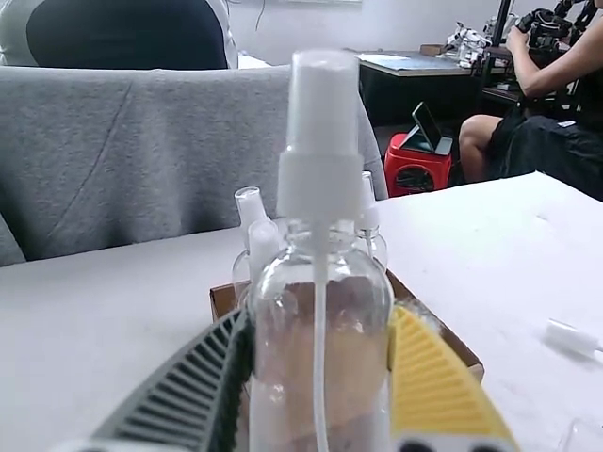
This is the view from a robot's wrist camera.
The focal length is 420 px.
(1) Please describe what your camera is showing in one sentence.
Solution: A gripper with one dark finger and one yellow finger holds a clear spray bottle above a white table, with more bottles in a cardboard box behind it and a grey couch in the background.
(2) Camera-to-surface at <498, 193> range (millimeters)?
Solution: 637 millimetres
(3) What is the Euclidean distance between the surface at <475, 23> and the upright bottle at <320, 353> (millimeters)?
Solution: 2515 millimetres
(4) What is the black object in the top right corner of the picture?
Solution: A camera
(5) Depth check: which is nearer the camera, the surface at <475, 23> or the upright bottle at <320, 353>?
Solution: the upright bottle at <320, 353>
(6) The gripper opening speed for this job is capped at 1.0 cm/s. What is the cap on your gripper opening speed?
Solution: My gripper opening speed is capped at 1.0 cm/s.
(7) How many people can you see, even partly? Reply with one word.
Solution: One
